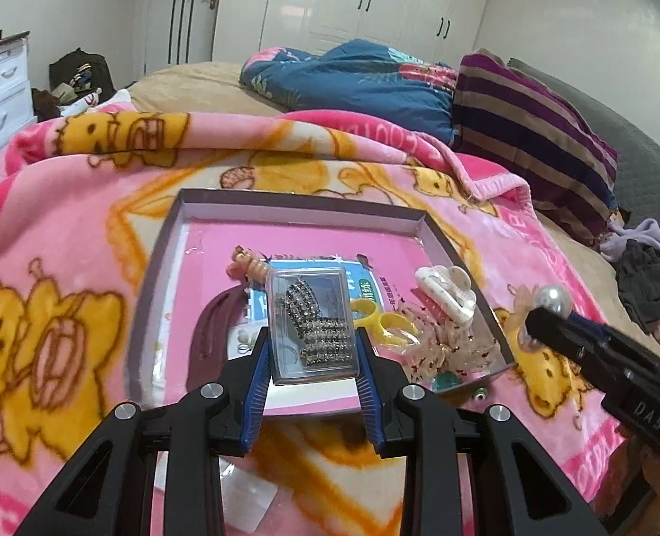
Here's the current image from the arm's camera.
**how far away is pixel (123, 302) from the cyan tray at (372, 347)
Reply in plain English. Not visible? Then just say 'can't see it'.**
can't see it

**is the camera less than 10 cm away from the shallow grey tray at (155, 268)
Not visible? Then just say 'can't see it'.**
no

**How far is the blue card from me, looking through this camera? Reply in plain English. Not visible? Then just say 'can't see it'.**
The camera's distance to the blue card comes out to 28.9 cm.

